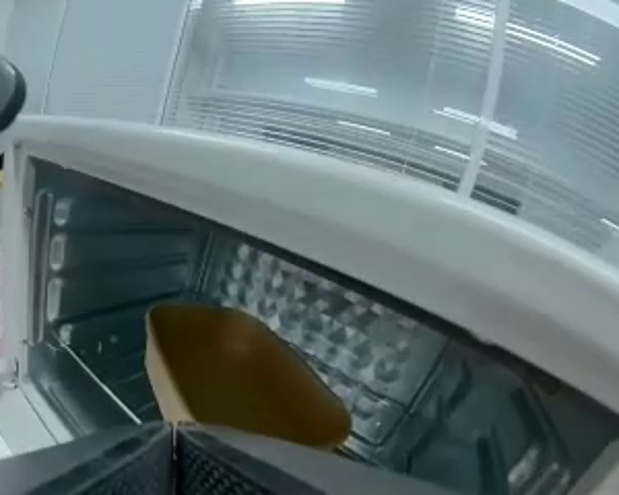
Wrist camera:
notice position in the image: not in the image
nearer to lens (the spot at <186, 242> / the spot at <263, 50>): the spot at <186, 242>
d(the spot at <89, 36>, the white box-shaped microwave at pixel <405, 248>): 197 cm
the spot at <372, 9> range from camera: 87 cm
